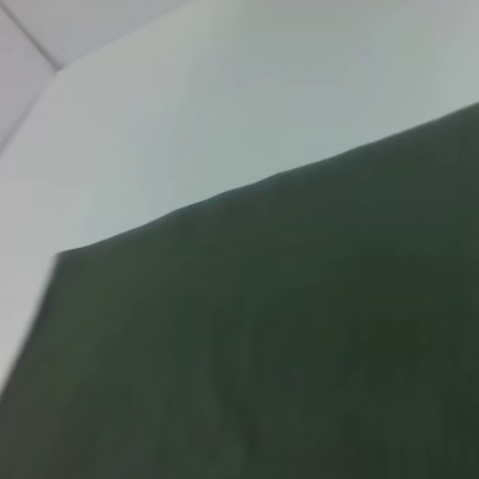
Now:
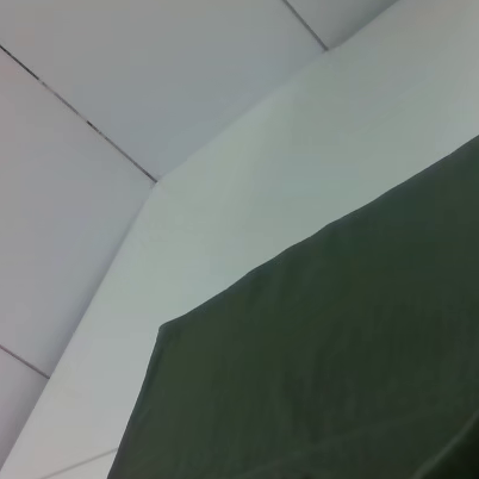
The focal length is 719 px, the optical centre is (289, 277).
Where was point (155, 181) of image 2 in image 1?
[58, 69]
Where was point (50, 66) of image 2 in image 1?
out of view
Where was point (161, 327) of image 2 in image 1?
[55, 255]
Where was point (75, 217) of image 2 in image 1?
out of view
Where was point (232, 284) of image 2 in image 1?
[151, 221]
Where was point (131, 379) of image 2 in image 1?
[11, 314]
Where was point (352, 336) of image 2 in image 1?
[305, 326]
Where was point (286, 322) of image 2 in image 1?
[219, 287]
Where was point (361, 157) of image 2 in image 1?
[324, 97]
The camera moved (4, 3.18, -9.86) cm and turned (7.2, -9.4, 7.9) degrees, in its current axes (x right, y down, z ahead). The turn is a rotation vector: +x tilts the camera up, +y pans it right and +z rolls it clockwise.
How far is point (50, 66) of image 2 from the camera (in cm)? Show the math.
Same point in image 1: out of view, so can't triangulate
Depth by eye ≈ 102.6 cm
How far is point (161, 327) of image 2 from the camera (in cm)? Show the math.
Same point in image 1: (55, 255)
Lens distortion: small
Corrected for the turn = (55, 255) rotated by (-7.2, 9.4, -7.9) degrees = (184, 368)
Disparity in y = 368 − 327 = 41 px
Pixels from centre = 368 − 277 = 91 px
Depth = (focal length × move down − pixels from centre × move ahead) ÷ disparity = (719 × 3.18 − 91 × (-9.86)) ÷ 41 = (2286.42 − (-897.26)) ÷ 41 = 3183.68 ÷ 41 = 77.7 cm
